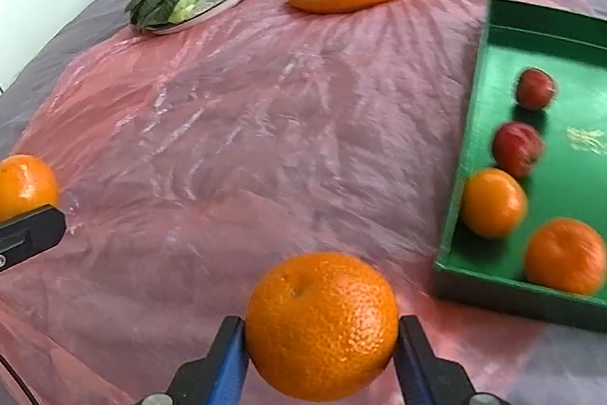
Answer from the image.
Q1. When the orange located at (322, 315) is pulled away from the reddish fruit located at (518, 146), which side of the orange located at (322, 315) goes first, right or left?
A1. left

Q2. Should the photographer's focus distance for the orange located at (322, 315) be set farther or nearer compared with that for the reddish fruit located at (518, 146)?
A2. nearer

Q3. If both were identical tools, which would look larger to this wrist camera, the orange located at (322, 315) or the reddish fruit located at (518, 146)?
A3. the orange

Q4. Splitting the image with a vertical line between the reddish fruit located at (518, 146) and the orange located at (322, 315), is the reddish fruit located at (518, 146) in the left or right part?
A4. right

